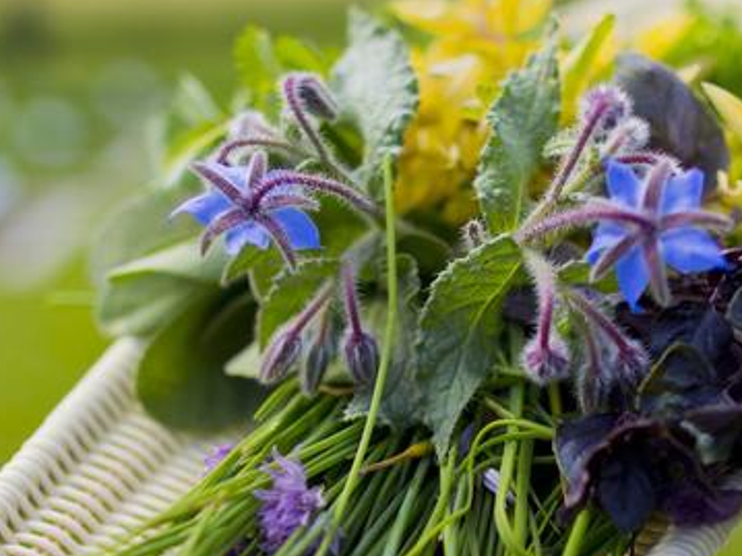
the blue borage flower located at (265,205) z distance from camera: 549 millimetres
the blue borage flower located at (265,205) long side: 56 millimetres
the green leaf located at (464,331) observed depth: 570 millimetres
